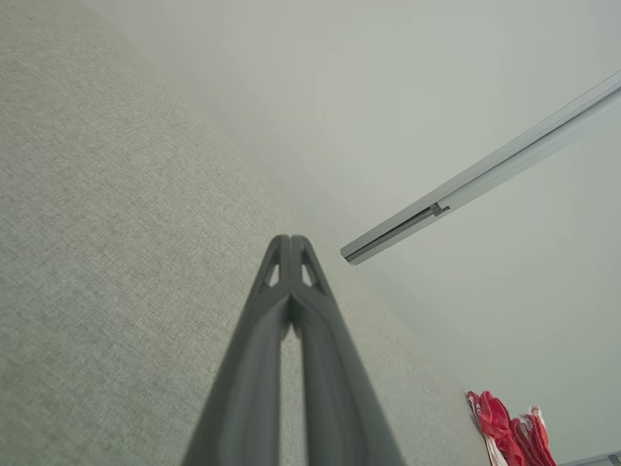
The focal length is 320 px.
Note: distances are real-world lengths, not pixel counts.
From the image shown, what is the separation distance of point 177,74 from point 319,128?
0.327 metres

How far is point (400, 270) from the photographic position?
0.819 metres

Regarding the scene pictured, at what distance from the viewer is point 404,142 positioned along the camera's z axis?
66.0 cm

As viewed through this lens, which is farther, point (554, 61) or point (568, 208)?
point (568, 208)

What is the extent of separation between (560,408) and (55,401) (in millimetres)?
1294

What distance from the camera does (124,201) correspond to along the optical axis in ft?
0.710

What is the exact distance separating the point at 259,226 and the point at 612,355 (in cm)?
105.5

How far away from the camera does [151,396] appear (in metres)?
0.165

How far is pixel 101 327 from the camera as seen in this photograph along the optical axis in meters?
0.163

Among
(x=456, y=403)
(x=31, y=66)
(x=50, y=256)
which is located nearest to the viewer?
(x=50, y=256)

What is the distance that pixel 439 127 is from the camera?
63.6cm

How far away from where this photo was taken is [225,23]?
595mm

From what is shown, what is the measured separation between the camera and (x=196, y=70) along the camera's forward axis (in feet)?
2.118

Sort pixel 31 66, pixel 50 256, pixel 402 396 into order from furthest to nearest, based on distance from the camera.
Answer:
pixel 402 396, pixel 31 66, pixel 50 256

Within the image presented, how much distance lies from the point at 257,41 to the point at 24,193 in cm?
56.4

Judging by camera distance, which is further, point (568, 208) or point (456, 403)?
point (568, 208)

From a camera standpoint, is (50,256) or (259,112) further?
(259,112)

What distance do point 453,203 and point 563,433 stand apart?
0.921 m

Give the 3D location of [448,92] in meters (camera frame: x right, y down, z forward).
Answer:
(0.264, -0.268, 0.603)

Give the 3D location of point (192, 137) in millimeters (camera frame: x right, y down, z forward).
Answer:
(-129, -105, 338)

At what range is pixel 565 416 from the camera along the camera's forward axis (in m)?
0.986

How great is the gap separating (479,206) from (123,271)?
2.345 feet

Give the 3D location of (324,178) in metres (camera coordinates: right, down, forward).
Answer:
(0.031, -0.124, 0.723)
